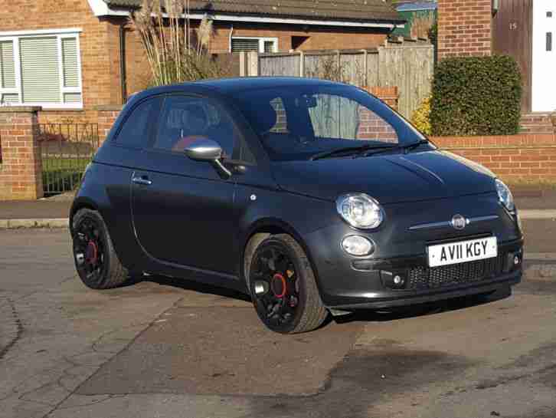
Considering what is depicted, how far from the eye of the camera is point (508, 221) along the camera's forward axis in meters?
7.38

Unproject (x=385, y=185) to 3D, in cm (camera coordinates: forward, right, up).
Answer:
(709, 68, 15)

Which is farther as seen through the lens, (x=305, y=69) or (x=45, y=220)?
(x=305, y=69)

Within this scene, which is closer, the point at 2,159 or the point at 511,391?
the point at 511,391

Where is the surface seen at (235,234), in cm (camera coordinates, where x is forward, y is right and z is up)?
(762, -29, -17)

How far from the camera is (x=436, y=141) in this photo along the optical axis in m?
15.1

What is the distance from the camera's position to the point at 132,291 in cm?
929

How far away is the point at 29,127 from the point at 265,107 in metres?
8.95

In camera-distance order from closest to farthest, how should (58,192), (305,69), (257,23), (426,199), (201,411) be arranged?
(201,411) → (426,199) → (58,192) → (305,69) → (257,23)

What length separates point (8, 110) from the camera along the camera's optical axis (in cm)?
1622

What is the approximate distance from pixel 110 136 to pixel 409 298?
334 centimetres

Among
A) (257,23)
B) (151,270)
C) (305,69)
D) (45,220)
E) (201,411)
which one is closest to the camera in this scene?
(201,411)

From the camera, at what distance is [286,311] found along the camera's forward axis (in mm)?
7293

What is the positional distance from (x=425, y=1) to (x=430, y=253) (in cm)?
4403

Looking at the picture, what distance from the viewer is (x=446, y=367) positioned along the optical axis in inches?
252

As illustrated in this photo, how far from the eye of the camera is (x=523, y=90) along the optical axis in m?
19.3

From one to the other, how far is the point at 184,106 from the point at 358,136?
53.9 inches

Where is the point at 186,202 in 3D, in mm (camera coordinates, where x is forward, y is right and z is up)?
(8023, -659, 50)

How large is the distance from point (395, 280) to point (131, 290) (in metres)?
3.14

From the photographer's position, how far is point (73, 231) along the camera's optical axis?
30.9ft

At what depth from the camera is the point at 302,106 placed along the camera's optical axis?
320 inches

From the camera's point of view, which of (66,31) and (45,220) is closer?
(45,220)

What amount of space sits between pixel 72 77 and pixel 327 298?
19.0 m
